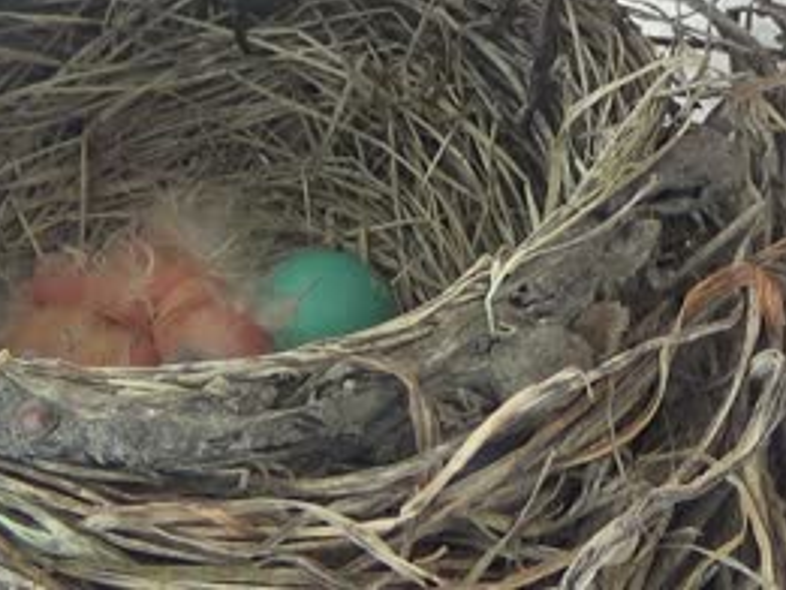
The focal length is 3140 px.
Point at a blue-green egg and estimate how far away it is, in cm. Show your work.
Position in the image: (323, 296)
Edge pixels: (257, 302), (389, 293)
Span in the image = √((389 - 257)² + (302 - 293)²) = 132 px
Real span ≈ 2.6 cm
Distance = focal length × real span / span in the image = 3140 × 2.6 / 132 = 61.8 cm
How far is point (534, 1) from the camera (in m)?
0.630
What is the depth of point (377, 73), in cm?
66.4
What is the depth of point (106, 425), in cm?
51.5
